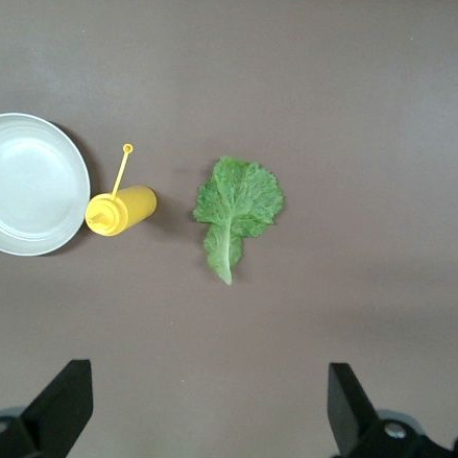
how much distance between gripper fingers and the yellow squeeze bottle at column 114, row 212
(in millimetres)
307 mm.
how much further forward from the jaw tips to the leaf at column 241, row 199
(in millimetres)
404 mm.
Q: Based on the wrist camera image, which vertical direction must the end effector shift to point directly at the leaf at column 241, row 199?
Up.
Could you tell me how far to the left or right the leaf at column 241, row 199 is from the fingers (millimetres)?
Right 16 mm.
